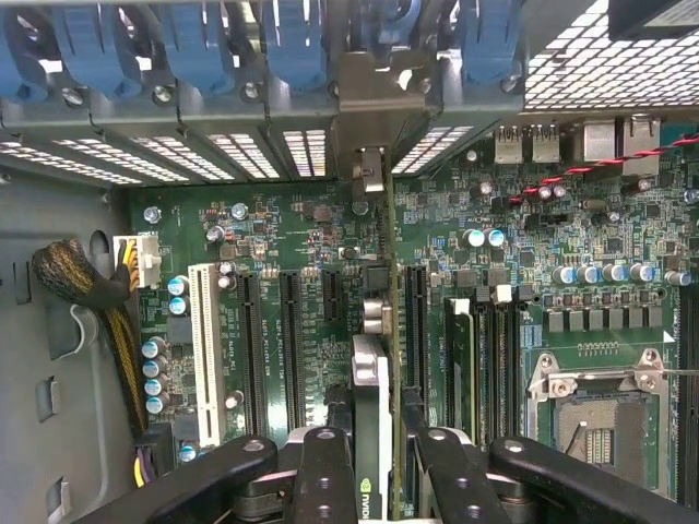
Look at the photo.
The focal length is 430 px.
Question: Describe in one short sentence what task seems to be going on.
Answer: A gripper seems to be inserting a graphics card into a computer's motherboard or removing it.

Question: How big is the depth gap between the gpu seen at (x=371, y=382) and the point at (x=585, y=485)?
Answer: 0.052 metres

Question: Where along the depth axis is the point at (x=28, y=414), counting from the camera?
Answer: 0.142 metres

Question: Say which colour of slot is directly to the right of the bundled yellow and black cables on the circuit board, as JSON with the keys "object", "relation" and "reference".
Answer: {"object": "white slot", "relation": "right of", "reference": "yellow and black cables"}

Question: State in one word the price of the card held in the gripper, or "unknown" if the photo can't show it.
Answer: Unknown

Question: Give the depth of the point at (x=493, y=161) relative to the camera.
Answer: 0.205 metres

